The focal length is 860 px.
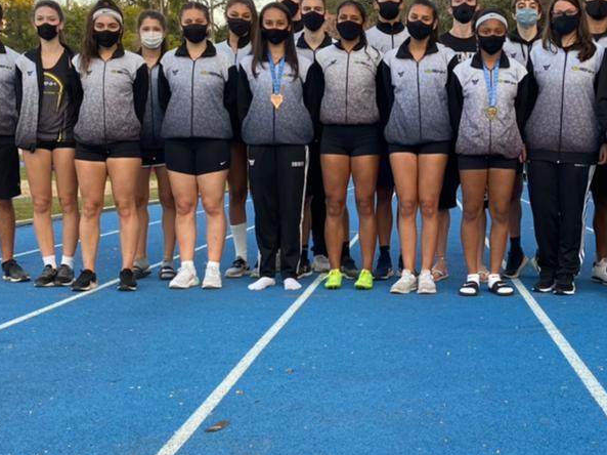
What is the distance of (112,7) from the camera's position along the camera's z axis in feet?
25.3

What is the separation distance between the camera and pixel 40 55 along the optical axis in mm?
7682

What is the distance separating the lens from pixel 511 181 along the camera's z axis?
6.93m

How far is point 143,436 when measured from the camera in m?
3.98

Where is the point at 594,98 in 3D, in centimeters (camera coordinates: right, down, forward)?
(228, -102, 655)

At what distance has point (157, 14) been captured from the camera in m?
7.73

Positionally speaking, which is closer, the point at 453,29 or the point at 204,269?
the point at 453,29

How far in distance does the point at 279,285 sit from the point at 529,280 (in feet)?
7.33

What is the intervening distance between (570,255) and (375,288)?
65.8 inches

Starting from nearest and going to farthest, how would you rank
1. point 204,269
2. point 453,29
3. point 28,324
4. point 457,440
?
point 457,440 → point 28,324 → point 453,29 → point 204,269

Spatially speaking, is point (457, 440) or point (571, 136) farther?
point (571, 136)

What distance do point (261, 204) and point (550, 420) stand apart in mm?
4021

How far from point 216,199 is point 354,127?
51.2 inches

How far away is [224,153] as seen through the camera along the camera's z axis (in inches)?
295

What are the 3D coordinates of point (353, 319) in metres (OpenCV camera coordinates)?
(0.36, 0.65, 6.13)

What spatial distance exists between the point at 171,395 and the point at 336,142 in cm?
327

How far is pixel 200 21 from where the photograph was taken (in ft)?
24.2

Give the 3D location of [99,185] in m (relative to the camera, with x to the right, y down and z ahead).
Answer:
(-1.68, -0.35, 7.61)

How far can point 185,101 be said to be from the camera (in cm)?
734

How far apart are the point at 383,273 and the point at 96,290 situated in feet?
8.05

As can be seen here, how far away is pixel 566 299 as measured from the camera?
21.9 ft

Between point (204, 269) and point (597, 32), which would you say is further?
point (204, 269)

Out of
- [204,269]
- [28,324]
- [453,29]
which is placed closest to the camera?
[28,324]
